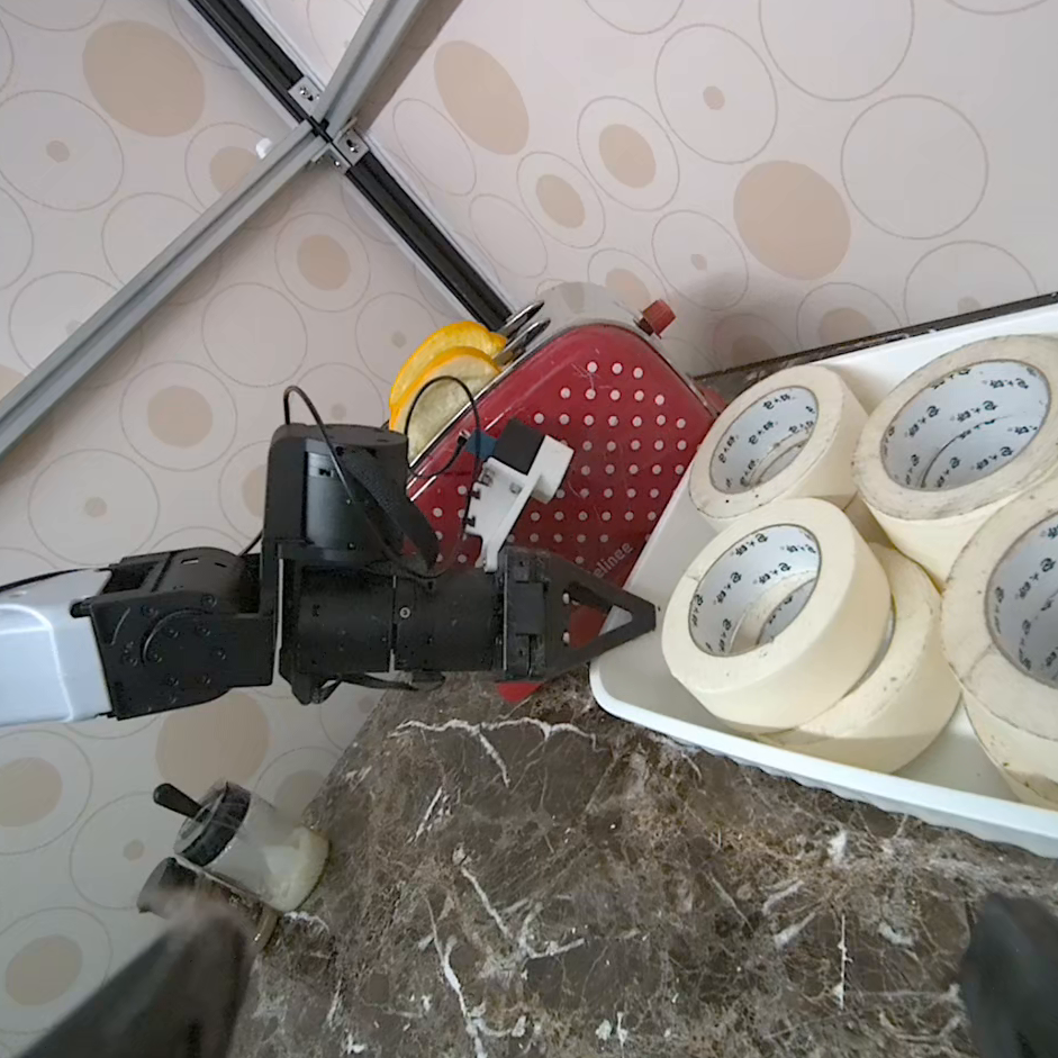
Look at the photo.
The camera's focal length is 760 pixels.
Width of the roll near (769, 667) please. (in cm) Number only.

10.9

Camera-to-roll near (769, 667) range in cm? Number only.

34.2

